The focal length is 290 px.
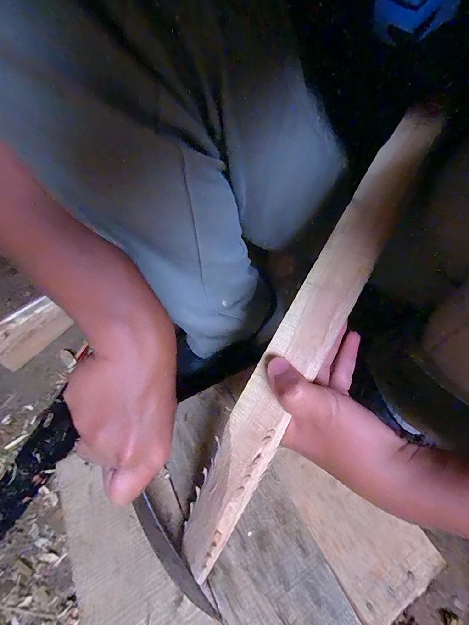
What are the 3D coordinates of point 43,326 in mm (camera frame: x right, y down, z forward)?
(-314, 22, 476)

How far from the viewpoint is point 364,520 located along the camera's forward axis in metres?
0.257

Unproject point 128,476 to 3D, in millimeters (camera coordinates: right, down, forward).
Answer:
(-79, 122, 215)

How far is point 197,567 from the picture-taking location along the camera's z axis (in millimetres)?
209

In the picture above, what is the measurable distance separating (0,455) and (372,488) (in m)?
0.458

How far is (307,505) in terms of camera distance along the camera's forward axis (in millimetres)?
264

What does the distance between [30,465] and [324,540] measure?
366 mm

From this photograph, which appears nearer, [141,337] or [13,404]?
[141,337]

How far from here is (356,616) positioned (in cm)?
21.8

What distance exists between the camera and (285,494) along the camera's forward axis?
0.267 m

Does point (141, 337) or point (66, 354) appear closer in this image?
point (141, 337)

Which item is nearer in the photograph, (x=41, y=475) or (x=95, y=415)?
(x=95, y=415)

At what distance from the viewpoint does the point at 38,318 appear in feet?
1.553

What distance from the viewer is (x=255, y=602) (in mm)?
219

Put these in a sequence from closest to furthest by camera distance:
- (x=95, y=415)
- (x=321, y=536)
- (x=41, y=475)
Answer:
1. (x=95, y=415)
2. (x=321, y=536)
3. (x=41, y=475)

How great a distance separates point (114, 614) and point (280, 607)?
12.3cm

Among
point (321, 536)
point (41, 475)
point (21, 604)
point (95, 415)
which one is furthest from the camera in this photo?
point (41, 475)

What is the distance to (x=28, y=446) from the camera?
0.391 metres

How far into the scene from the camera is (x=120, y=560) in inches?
9.14

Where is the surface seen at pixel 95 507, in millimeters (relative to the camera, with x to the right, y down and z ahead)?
(-122, 171, 253)

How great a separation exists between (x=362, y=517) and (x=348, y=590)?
53 mm

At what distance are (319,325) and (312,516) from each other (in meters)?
0.183

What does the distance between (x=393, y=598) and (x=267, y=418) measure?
0.181 meters
